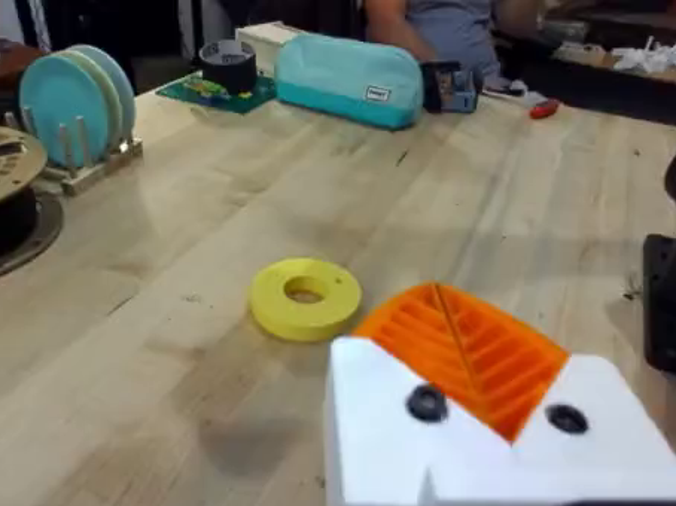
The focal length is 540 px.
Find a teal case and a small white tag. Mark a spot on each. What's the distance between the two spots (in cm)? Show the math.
Teal case: at (350, 79), depth ≈ 76.1 cm
Small white tag: at (377, 94), depth ≈ 74.8 cm
Gap across the image ≈ 4.4 cm
Depth gap = 76.1 − 74.8 = 1.3 cm
Distance = √(gap across the image² + depth gap²) = √(4.4² + 1.3²) = 4.6 cm
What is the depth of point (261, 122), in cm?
75.9
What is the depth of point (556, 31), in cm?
164.1
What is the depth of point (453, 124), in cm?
79.0
